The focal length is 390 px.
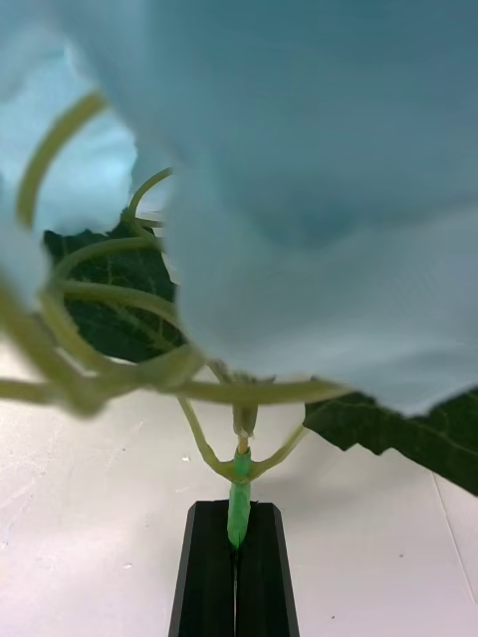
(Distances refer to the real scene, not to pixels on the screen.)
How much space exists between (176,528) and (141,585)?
0.024 metres

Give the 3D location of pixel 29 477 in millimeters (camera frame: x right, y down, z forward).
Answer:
(-65, 50, 121)

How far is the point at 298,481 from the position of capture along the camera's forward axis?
0.121 metres

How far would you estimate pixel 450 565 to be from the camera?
128mm

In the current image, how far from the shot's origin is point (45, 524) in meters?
0.123

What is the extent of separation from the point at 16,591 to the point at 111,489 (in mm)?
49

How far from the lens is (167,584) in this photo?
12.7 cm

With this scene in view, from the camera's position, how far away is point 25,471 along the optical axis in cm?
12.0

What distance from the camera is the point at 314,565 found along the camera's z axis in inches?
4.96

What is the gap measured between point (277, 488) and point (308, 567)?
0.100 feet

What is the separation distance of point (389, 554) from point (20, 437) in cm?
12.3

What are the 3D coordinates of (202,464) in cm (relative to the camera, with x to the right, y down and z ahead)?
(-1.1, 4.5, 12.1)

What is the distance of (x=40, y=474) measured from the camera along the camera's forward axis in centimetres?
12.1

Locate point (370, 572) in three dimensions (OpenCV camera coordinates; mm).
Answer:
(44, 84, 127)

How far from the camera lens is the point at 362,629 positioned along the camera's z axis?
0.130 metres

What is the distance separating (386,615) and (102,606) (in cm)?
9.5

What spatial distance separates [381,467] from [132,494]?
0.256 feet

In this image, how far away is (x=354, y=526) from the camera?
124 millimetres
